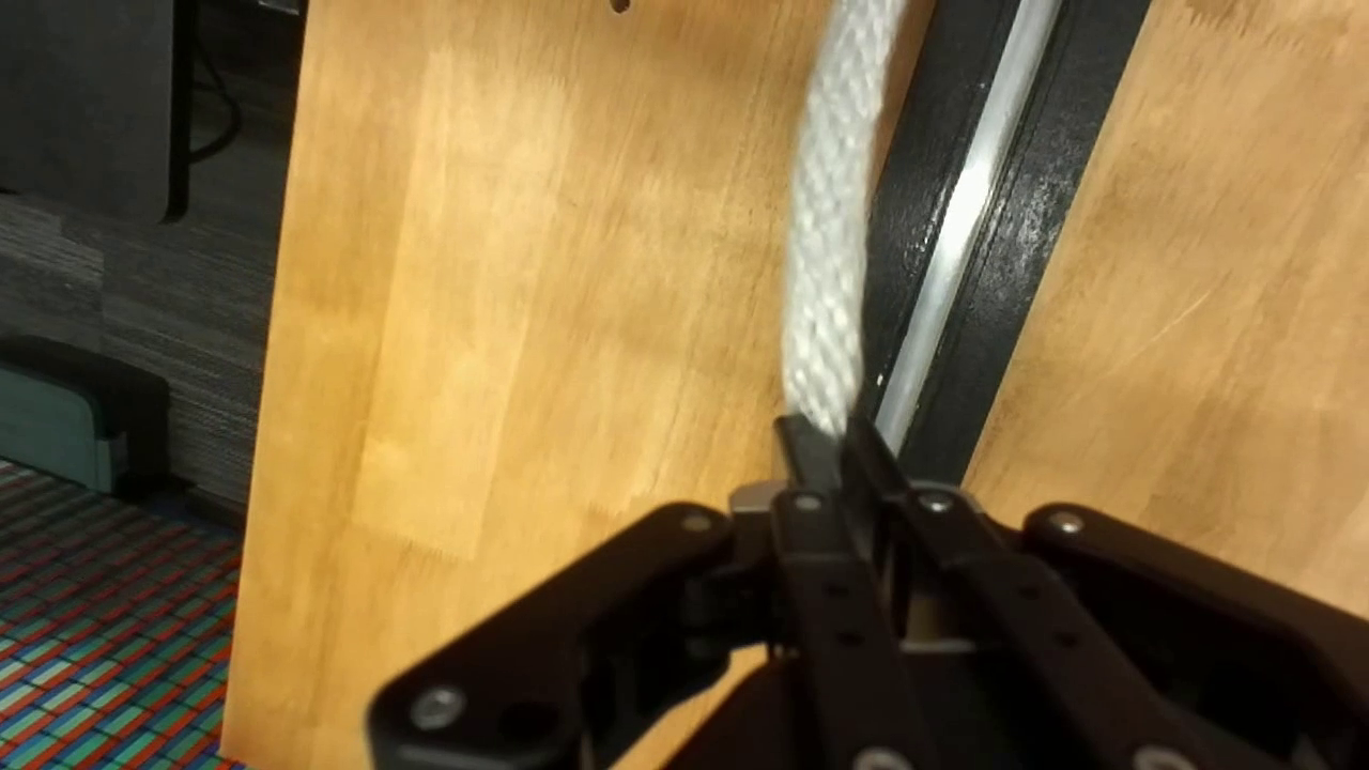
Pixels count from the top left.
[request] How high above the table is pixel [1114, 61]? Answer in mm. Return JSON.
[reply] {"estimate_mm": 56}
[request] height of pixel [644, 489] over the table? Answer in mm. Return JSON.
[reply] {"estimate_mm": 0}
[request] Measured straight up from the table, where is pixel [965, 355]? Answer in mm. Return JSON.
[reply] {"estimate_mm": 57}
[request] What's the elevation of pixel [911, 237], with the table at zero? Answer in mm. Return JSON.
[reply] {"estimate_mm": 58}
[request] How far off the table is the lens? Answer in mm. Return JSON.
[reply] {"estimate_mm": 370}
